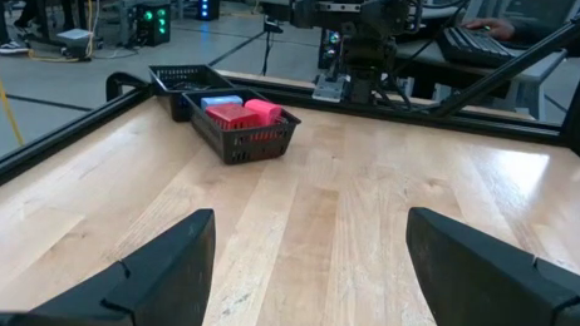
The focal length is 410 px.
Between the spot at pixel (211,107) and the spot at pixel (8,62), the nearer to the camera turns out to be the spot at pixel (211,107).
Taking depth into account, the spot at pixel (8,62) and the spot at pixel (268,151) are 404.5 cm apart.
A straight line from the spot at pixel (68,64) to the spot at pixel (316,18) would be 381.1 cm long.
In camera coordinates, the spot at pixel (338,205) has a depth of 45.6 cm.
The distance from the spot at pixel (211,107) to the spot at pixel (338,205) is 21.4 cm.
